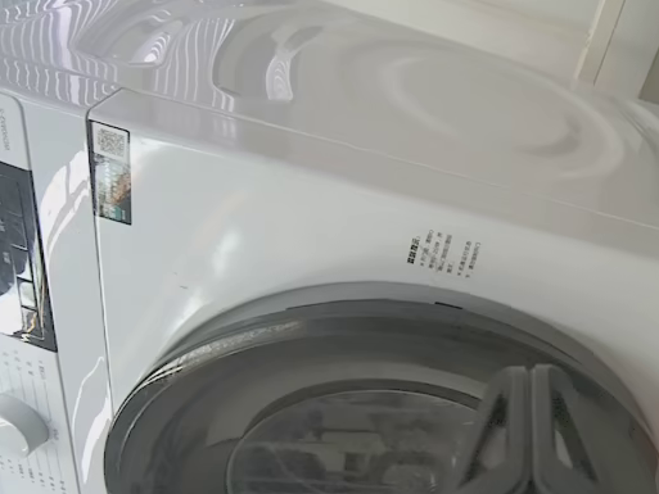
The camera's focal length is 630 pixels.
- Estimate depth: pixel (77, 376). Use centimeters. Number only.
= 54
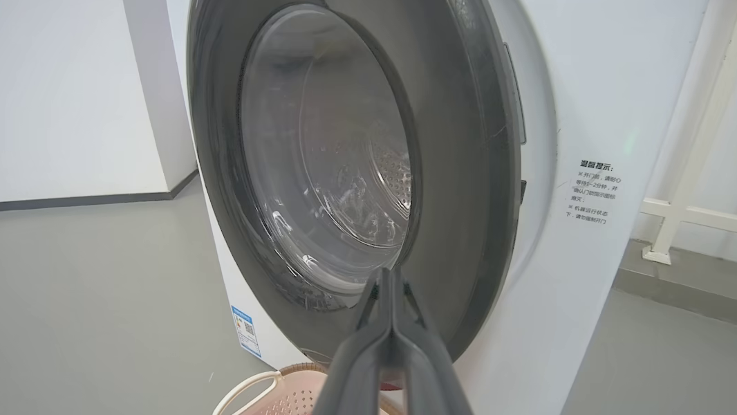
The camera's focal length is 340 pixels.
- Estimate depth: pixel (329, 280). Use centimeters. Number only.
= 46
